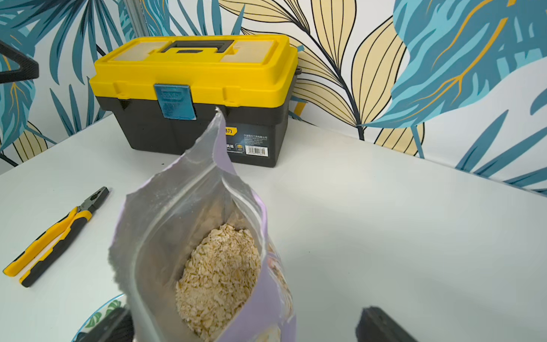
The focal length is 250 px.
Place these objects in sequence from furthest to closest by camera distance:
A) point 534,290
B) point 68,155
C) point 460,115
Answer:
point 68,155 > point 460,115 > point 534,290

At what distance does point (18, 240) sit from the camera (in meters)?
0.37

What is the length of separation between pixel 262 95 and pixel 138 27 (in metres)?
0.60

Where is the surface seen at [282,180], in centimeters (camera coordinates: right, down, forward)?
(1.3, 1.6, 46.2)

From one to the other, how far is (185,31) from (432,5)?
547 millimetres

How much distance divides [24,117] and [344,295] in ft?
2.55

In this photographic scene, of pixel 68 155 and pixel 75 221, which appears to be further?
pixel 68 155

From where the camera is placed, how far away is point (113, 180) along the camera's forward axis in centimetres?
46.8

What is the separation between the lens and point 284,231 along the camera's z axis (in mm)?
385

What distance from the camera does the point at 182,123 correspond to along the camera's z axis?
1.467 ft

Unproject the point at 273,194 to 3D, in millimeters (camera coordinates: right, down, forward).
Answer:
(-2, 38, 438)

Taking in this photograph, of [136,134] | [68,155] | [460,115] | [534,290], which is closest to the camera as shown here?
[534,290]

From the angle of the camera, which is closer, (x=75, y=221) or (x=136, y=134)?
(x=75, y=221)

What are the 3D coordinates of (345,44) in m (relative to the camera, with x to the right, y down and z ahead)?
(0.128, -0.215, 0.483)

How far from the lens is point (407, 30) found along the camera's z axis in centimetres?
42.8

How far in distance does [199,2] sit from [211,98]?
34.3cm

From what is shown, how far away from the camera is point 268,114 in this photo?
15.31 inches

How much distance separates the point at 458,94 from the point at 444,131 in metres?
0.06

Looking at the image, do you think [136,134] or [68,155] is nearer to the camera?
[136,134]

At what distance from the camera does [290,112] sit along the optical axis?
24.65 inches

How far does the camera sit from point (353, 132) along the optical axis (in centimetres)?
56.7

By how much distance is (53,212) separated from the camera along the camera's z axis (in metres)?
0.41

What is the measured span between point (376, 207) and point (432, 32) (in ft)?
0.86
